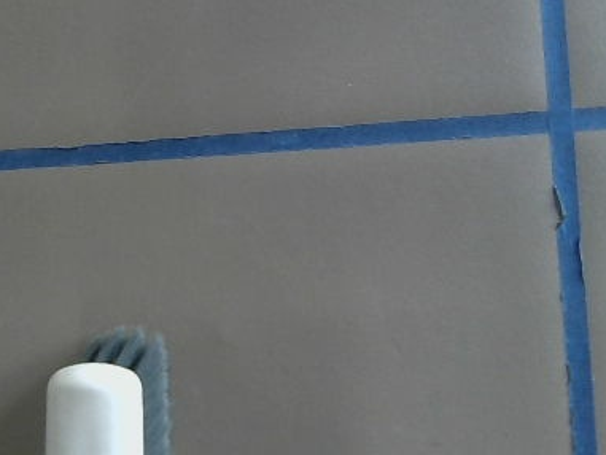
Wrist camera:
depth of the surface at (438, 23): 33 cm.
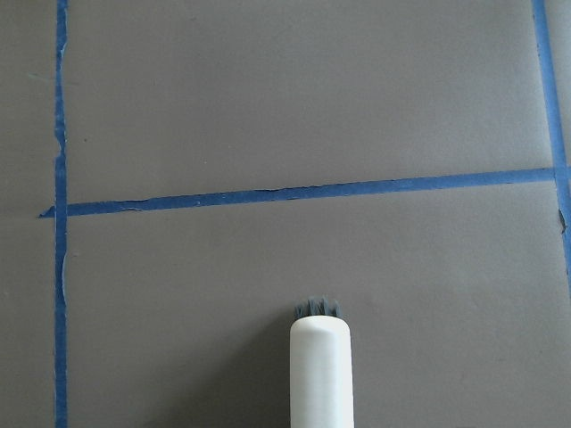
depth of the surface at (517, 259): 32 cm.
